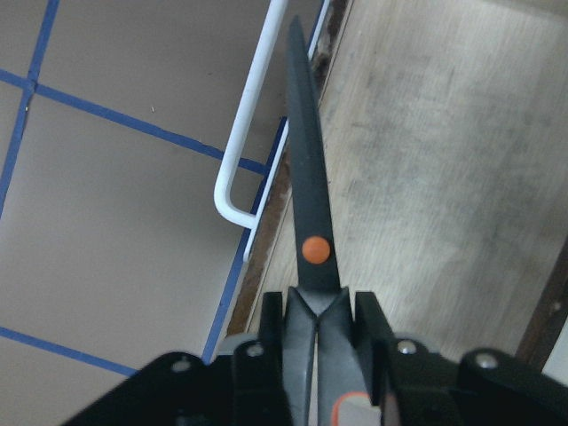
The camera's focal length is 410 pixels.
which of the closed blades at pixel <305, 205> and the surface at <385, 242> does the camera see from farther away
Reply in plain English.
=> Probably the surface at <385, 242>.
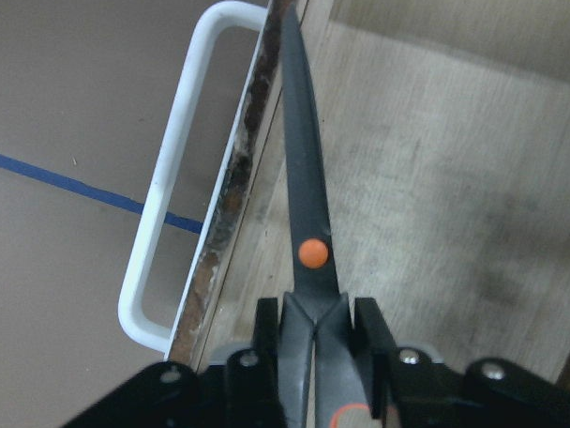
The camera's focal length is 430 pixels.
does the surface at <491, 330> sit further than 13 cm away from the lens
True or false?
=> true
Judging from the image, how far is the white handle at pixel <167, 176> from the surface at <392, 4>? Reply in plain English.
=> ~13.5 cm
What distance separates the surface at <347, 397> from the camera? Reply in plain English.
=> Looks like 13.4 cm.
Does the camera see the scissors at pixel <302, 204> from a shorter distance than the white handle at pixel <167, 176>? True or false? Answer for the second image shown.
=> true
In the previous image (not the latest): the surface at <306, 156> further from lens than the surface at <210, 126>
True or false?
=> false
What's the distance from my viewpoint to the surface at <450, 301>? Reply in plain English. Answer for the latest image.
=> I'd say 21.8 cm.
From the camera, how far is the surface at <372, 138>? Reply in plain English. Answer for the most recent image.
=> The camera is 21.2 cm from the surface at <372, 138>.
